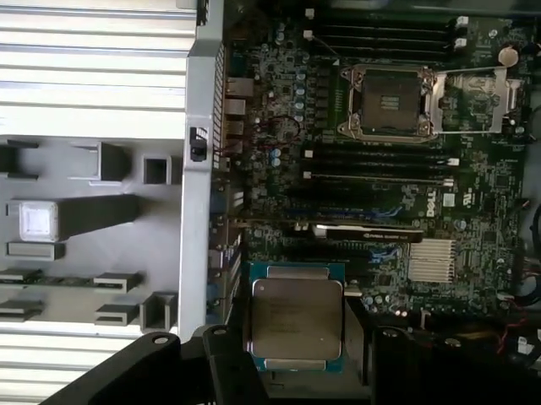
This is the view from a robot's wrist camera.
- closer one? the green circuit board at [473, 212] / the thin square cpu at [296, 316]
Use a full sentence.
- Comparing the green circuit board at [473, 212] and the thin square cpu at [296, 316], the smaller distance from the camera belongs to the thin square cpu.
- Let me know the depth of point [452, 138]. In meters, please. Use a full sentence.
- The camera sees point [452, 138] at a depth of 0.340 metres.
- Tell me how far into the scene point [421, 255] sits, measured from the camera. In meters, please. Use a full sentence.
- From where the picture was taken, point [421, 255] is about 0.342 metres away.
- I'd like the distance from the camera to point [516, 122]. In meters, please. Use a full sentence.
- The photo places point [516, 122] at a depth of 0.339 metres.
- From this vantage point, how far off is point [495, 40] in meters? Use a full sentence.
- Point [495, 40] appears at a camera distance of 0.334 metres.
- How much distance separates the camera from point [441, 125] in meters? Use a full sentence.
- Point [441, 125] lies at roughly 0.335 metres from the camera.
